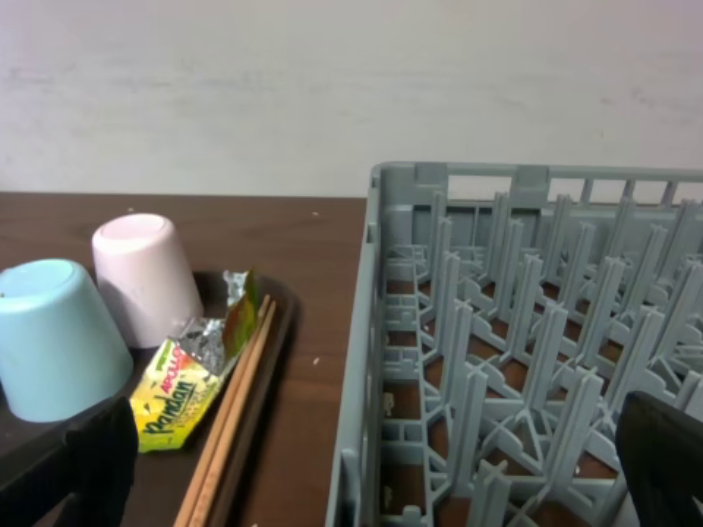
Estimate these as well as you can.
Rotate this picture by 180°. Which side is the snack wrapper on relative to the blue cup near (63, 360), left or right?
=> left
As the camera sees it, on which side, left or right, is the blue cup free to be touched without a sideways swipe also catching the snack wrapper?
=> left
